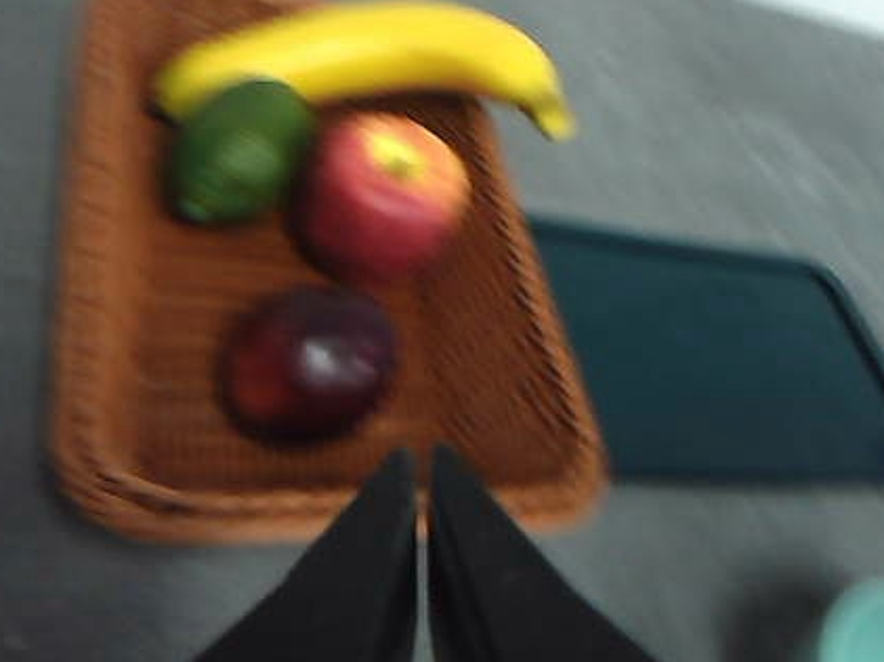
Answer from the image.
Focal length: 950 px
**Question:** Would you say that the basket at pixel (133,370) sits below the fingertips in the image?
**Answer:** No

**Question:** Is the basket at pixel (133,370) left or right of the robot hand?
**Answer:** left

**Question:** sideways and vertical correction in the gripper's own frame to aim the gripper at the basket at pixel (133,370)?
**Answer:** 110 millimetres to the left; 98 millimetres down

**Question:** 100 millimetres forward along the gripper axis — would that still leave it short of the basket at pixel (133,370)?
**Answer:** Yes

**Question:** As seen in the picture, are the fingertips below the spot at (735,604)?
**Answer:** No

